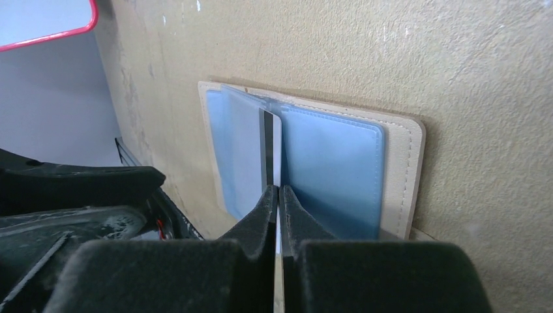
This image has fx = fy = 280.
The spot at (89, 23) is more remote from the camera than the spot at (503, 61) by 28.9 centimetres.
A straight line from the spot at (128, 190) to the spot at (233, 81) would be 9.5 centimetres long.
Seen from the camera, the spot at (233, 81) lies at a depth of 17.5 centimetres.
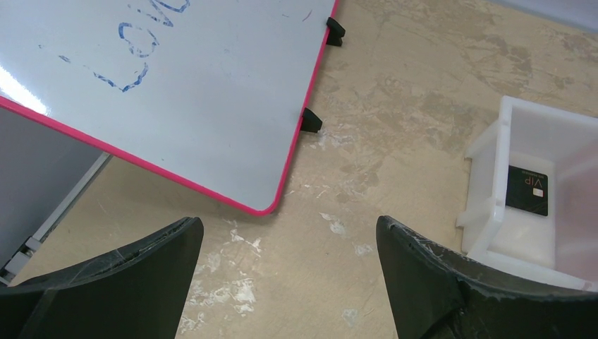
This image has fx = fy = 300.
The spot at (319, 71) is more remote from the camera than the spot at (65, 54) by 21.4 centimetres.
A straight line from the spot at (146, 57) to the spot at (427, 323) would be 26.8 centimetres long.
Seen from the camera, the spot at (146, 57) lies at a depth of 24.7 centimetres.
